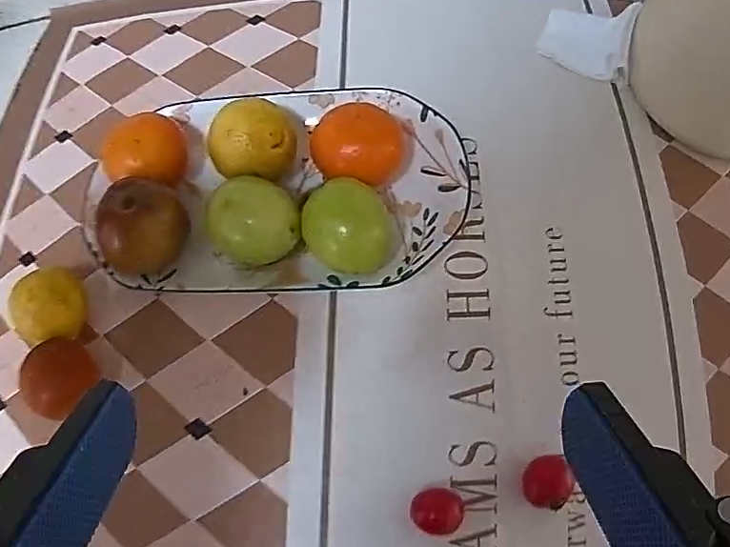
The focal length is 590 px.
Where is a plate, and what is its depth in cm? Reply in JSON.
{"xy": [427, 201], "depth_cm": 40.2}
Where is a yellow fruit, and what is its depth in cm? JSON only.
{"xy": [46, 304], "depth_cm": 35.5}
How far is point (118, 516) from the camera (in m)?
0.33
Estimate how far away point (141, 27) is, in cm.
54.1
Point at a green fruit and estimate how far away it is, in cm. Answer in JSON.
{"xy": [348, 227], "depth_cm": 35.0}
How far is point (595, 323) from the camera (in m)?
0.36
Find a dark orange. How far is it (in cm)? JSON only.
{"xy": [358, 141], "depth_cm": 37.9}
